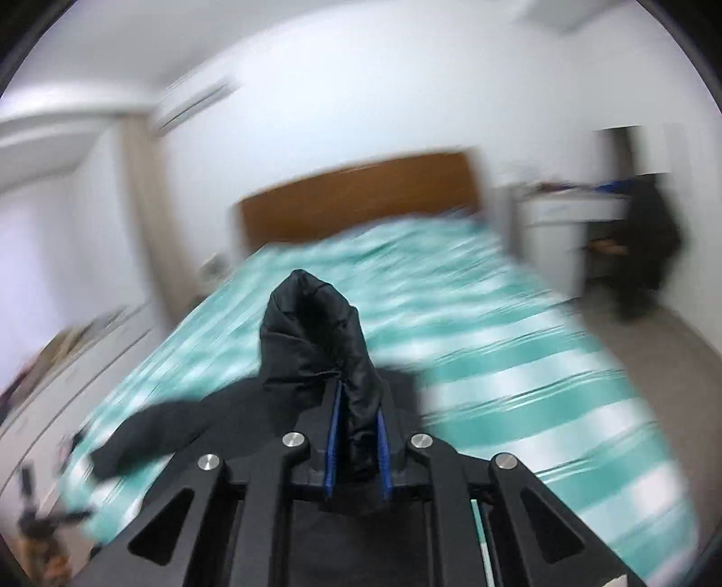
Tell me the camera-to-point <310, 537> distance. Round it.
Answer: 1ft
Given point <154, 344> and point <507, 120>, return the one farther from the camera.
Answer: point <154, 344>
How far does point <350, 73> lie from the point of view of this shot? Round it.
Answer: 5ft
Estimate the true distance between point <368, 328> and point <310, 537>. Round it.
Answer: 2ft
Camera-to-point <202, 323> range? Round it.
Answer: 4ft
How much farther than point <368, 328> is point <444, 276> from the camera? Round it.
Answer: 1ft
